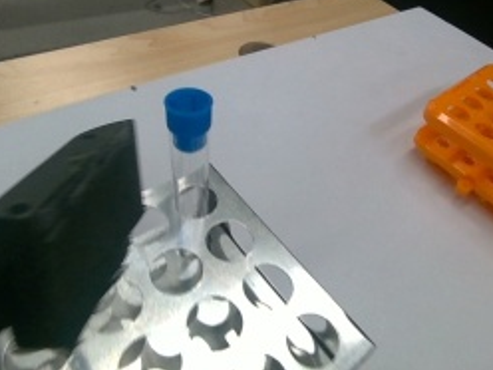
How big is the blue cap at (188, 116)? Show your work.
Actual span ≈ 2.3 cm
Edge pixels: (188, 88), (188, 152)
Span in pixels = 152 - 88 = 64 px
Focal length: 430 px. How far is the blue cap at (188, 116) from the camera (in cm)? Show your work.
Depth = focal length × actual span / span in pixels = 430 × 2.3 / 64 = 15.5 cm
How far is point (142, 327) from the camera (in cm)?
13.8
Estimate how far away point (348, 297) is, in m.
0.242
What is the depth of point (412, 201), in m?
0.305
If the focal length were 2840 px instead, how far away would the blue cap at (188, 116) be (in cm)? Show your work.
Depth = focal length × actual span / span in pixels = 2840 × 2.3 / 64 = 102.1 cm
